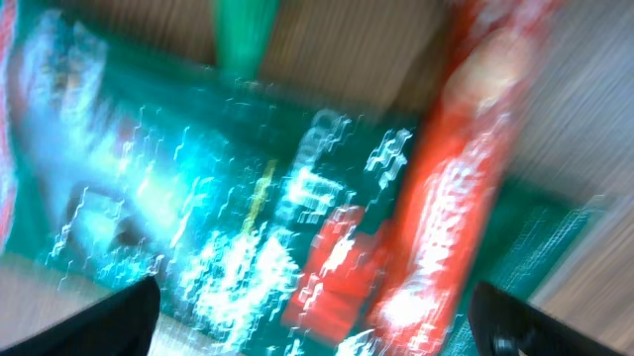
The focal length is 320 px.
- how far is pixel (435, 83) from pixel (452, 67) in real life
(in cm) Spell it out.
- One centimetre.
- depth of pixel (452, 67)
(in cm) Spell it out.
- Eleven centimetres.
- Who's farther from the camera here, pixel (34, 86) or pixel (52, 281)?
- Pixel (52, 281).
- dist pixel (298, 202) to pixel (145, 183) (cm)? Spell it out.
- Seven centimetres.
